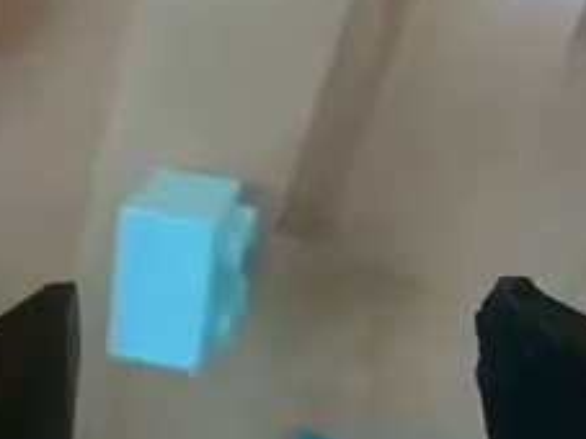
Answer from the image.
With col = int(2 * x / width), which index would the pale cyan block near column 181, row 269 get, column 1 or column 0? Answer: column 0
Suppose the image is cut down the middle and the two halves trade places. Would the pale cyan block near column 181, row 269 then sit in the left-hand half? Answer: no
